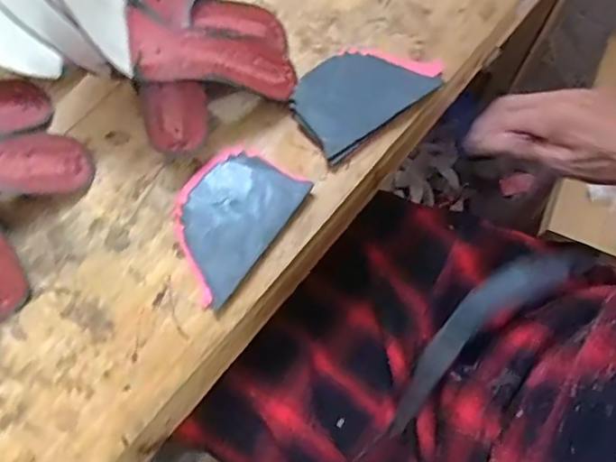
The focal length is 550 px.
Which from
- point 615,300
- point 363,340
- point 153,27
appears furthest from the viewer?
point 363,340

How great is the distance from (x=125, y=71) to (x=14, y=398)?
10.40 inches

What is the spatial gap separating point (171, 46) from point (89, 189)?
0.487 feet

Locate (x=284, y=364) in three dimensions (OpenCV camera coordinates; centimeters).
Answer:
(-2.2, 12.8, 52.4)

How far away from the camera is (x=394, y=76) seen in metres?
0.500

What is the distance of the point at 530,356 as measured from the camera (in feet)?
1.393

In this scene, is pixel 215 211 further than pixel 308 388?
No

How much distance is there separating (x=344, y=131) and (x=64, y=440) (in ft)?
1.097

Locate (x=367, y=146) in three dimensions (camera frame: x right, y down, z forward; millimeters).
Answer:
(53, -75, 487)

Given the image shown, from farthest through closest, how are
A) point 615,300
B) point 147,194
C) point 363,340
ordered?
1. point 363,340
2. point 147,194
3. point 615,300

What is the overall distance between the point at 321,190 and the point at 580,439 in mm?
287

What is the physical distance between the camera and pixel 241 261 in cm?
44.9

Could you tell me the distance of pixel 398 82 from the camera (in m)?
0.498

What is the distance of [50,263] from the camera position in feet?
1.510

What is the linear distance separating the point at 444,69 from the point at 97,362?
40.4cm

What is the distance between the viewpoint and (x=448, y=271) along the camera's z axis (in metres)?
0.568

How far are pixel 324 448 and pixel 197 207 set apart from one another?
0.774 feet

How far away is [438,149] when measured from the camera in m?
1.059

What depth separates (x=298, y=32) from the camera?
0.548 meters

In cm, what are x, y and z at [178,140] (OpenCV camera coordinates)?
(-10.9, -7.6, 46.3)

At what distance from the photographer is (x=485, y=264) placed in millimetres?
570

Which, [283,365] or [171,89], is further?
[283,365]
